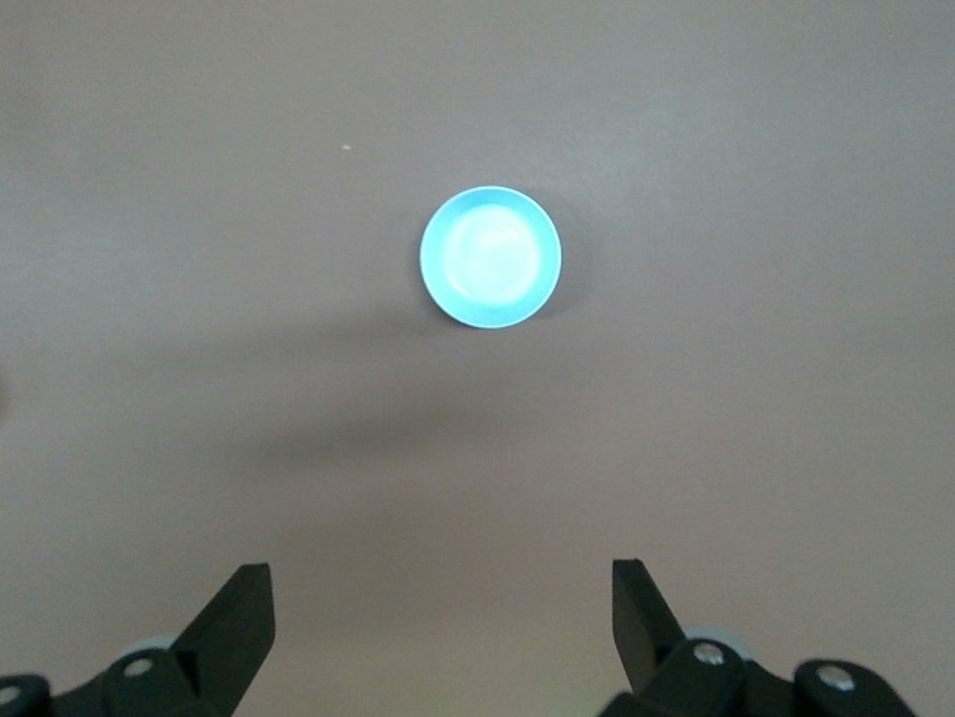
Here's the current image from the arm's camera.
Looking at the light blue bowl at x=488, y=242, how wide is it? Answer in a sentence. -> The real-world width of the light blue bowl at x=488, y=242 is close to 125 millimetres.
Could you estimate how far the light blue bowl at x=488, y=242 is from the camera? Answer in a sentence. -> In this image, the depth of the light blue bowl at x=488, y=242 is roughly 526 millimetres.
